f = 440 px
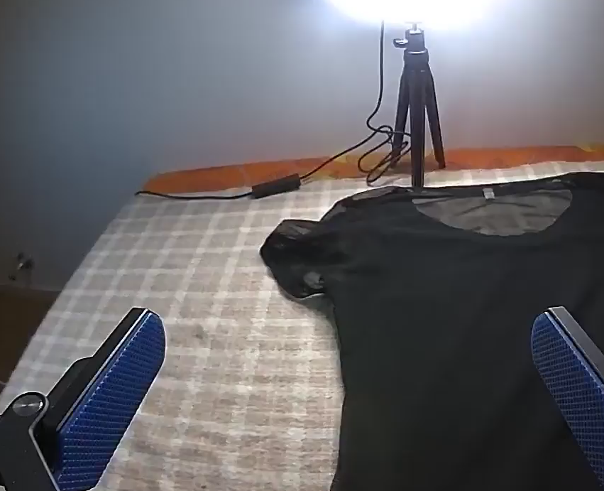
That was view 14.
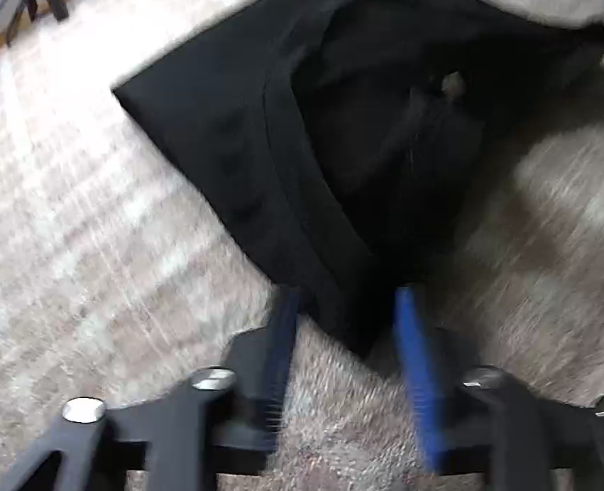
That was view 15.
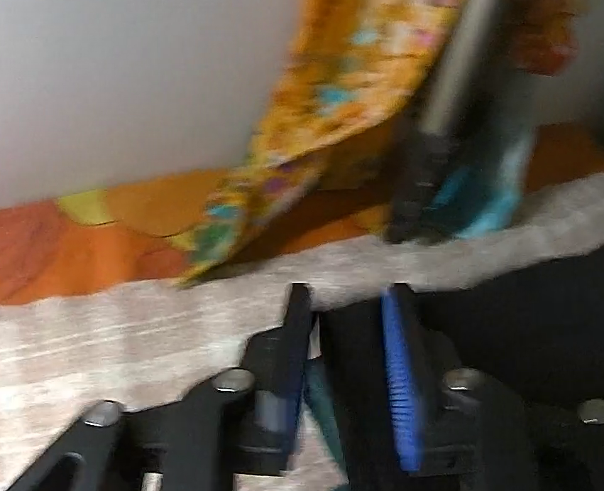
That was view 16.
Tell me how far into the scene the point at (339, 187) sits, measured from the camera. Roughly 22.6 cm.
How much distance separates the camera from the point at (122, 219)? Roughly 20.5 cm.
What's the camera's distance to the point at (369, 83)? Roughly 17.8 cm.
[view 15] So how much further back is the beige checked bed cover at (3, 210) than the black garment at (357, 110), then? Roughly 4.1 cm.
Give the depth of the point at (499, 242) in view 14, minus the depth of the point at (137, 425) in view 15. 35.0 cm.
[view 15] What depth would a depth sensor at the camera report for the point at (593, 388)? Roughly 12.4 cm.
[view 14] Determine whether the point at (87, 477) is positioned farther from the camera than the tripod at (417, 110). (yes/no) No.
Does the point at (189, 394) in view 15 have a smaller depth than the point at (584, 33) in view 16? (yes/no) Yes.
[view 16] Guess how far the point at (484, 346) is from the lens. Roughly 14.0 cm.
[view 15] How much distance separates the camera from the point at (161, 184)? Roughly 20.5 cm.
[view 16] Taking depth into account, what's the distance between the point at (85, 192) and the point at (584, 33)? Roughly 35.6 cm.
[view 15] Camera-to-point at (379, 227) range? Roughly 15.5 cm.
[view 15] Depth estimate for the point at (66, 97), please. Roughly 26.3 cm.
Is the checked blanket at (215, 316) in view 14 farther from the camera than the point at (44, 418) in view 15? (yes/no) Yes.
